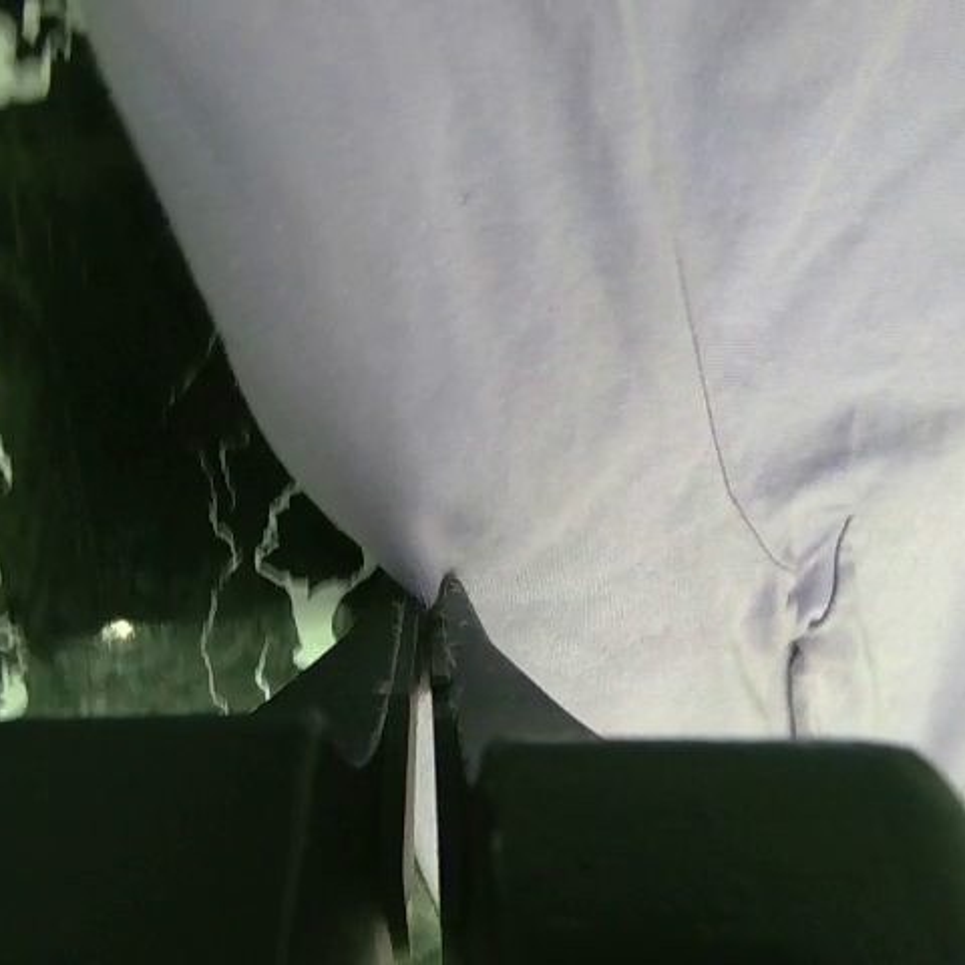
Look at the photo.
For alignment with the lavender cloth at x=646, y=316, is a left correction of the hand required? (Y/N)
N.
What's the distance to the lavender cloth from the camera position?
That's 149mm.
